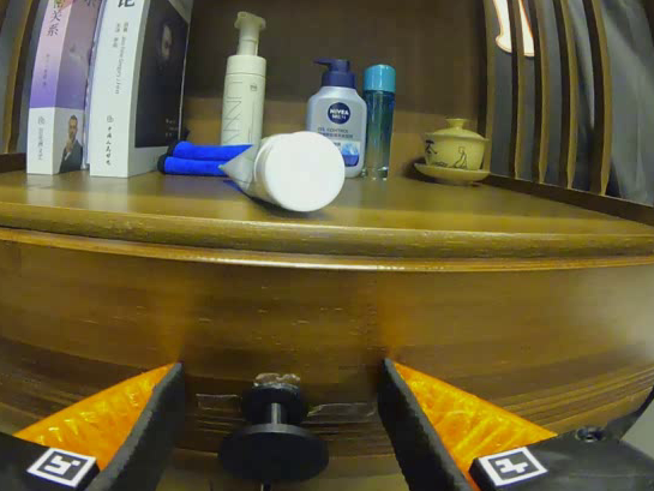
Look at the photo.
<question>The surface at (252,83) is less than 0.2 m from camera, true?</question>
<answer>No</answer>
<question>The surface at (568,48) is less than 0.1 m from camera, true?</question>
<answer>No</answer>
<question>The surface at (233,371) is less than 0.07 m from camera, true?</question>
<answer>No</answer>
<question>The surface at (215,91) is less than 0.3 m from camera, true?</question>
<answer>No</answer>
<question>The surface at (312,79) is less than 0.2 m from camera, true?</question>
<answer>No</answer>
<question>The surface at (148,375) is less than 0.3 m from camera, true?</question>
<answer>Yes</answer>
